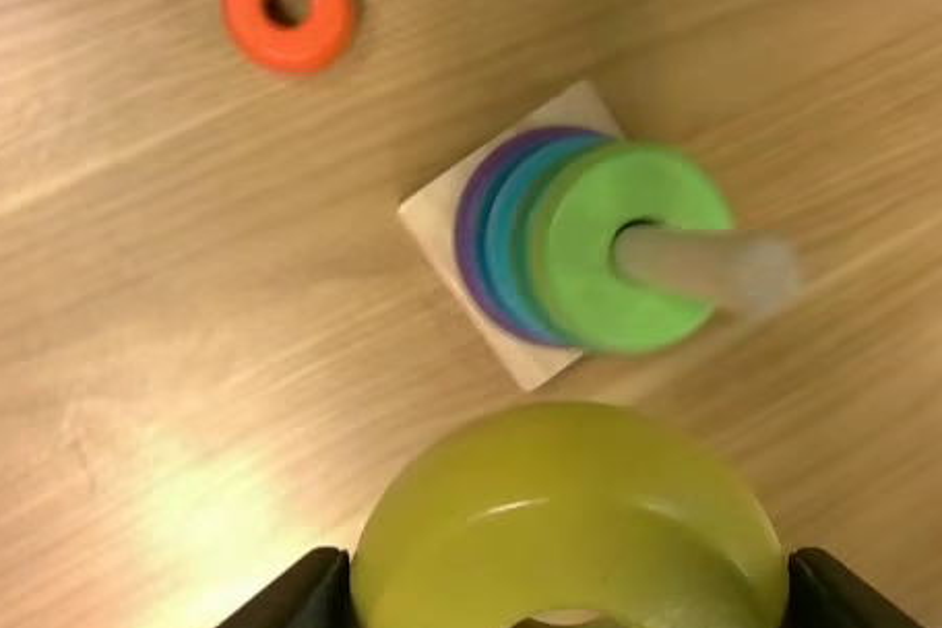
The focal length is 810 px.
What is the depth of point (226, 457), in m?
0.30
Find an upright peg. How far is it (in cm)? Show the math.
Pixel: (695, 263)
Edges: (699, 301), (719, 229)
Apparent size = √((719 - 699)² + (301 - 229)²) = 75 px
True size ≈ 1.4 cm
Depth = focal length · true size / apparent size = 810 · 1.4 / 75 = 15.1 cm
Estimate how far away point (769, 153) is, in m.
0.33
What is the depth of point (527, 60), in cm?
30.5
